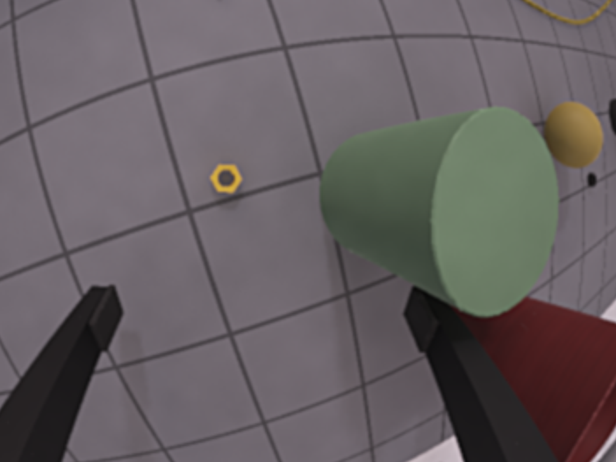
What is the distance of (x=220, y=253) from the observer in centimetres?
12.5

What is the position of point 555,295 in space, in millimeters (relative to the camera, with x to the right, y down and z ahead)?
(187, 44, 203)

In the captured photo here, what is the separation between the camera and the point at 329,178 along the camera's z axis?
124 millimetres

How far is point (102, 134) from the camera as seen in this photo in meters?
0.104

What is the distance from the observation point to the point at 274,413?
144 millimetres

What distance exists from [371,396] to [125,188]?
151mm

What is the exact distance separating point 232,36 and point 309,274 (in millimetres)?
100

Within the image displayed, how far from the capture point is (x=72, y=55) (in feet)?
0.309

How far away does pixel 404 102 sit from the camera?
0.457 feet

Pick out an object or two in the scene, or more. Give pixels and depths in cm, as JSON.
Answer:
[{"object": "cup", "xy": [565, 373], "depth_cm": 8.1}, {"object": "cylinder", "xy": [448, 204], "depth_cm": 6.8}, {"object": "ball", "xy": [573, 134], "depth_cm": 14.4}, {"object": "nut", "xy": [236, 178], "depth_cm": 11.7}]

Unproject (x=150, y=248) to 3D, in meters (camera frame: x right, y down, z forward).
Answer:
(-0.059, 0.006, 0.116)

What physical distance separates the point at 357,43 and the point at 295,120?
0.046 m

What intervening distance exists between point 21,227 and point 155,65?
8.2cm

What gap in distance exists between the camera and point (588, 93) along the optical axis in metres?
0.191

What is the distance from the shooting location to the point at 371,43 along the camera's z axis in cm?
13.0
